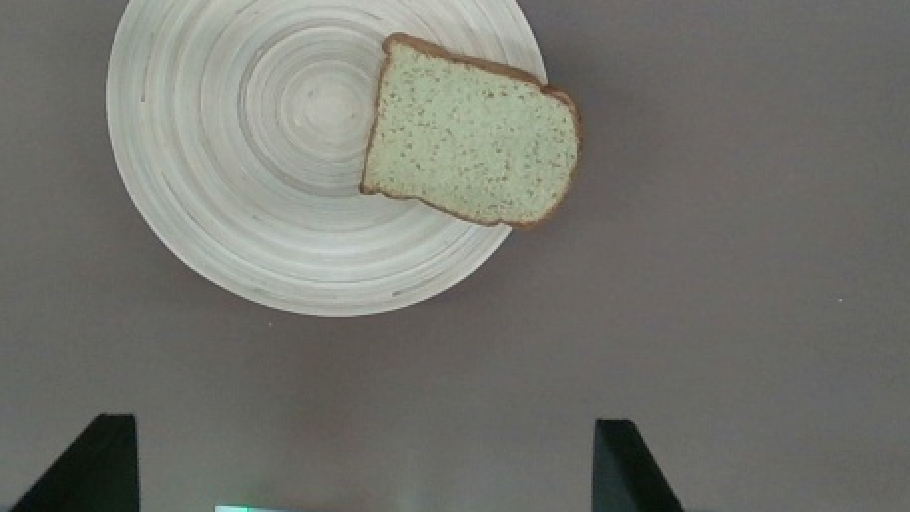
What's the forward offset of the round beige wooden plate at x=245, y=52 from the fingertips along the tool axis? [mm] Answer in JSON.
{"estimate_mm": 381}

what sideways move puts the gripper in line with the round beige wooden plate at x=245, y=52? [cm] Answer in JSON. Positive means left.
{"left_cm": 11}

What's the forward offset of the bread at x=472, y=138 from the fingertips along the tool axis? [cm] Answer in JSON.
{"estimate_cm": 36}

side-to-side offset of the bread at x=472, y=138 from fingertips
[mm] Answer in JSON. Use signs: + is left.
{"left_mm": -46}

